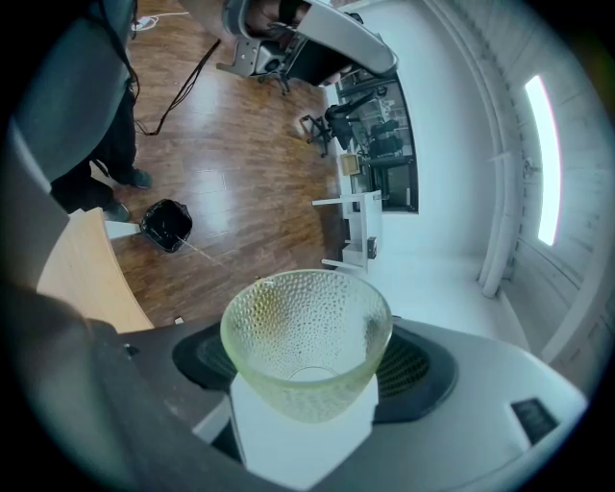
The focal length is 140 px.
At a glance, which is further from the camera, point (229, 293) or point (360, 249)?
point (360, 249)

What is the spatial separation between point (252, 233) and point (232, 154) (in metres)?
0.69

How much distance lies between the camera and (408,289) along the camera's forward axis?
1475 millimetres

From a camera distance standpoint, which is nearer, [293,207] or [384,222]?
[293,207]

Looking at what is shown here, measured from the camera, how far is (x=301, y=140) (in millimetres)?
1614

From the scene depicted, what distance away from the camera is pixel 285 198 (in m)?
1.50

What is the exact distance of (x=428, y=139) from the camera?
1.43m

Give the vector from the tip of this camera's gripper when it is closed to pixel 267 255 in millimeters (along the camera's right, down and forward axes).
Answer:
(-364, 74, 1252)

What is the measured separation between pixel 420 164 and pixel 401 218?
845 mm

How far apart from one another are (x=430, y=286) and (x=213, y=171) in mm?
2464

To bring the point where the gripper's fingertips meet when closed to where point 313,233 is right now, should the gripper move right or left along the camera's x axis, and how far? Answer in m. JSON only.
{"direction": "right", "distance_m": 0.098}

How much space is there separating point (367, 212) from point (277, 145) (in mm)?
1176

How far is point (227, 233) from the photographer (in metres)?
1.05

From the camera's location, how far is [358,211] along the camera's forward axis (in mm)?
2694

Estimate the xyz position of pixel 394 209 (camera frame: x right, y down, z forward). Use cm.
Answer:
(149.3, -55.9, 224.5)

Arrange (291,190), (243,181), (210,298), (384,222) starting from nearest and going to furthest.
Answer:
(210,298)
(243,181)
(291,190)
(384,222)

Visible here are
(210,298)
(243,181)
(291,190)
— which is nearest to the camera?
(210,298)

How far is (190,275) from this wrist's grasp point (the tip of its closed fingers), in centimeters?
110.2

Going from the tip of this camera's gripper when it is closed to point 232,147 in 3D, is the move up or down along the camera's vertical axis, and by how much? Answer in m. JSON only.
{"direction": "up", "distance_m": 0.823}

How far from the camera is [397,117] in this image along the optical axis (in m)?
1.88

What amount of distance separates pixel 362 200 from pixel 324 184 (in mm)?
833

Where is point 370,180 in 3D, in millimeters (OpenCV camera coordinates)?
(1184, -1147, 2481)

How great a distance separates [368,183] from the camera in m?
2.53

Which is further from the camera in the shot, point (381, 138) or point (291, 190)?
point (381, 138)

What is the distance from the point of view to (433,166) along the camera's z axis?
1.51m

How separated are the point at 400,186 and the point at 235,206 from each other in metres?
2.61

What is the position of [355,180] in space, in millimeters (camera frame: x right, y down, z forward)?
(961, -1227, 2711)
